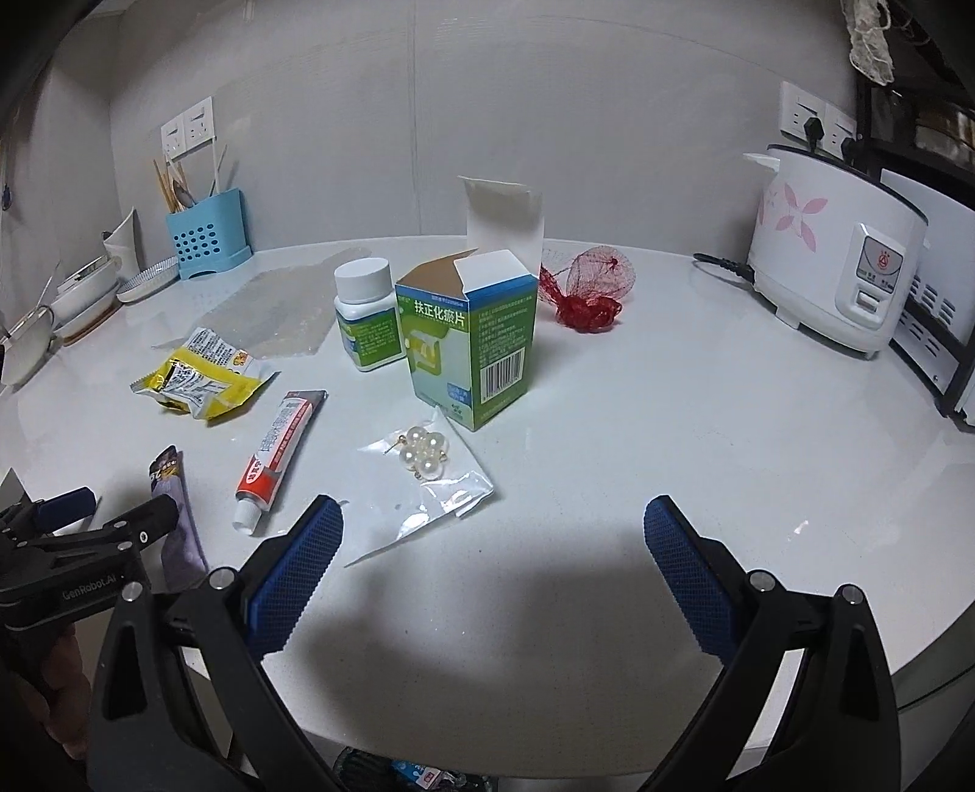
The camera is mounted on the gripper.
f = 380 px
Set the gripper width for the green box located at (465, 309): how wide is it? Measure in cm. A rough figure will do.
approximately 7 centimetres

Please tell me the depth of the green box located at (465, 309) as seen from the camera. Measure in cm. A rough figure will do.
approximately 16 centimetres

What depth does the camera see the blue utensil holder located at (208, 232) at? Measure in cm. A rough figure will do.
approximately 43 centimetres

